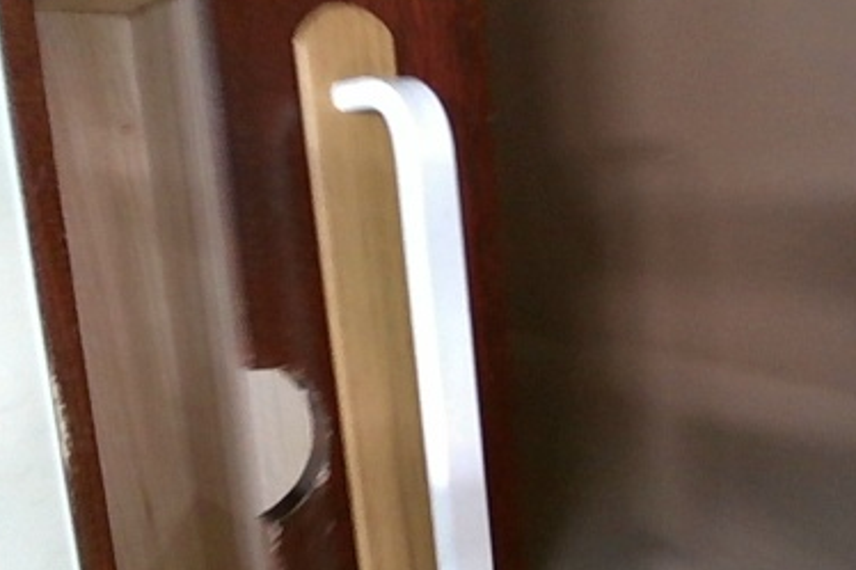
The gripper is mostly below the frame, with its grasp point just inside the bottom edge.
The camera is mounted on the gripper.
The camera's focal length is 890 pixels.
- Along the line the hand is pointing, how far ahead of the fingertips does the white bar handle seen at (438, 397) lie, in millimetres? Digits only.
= 55
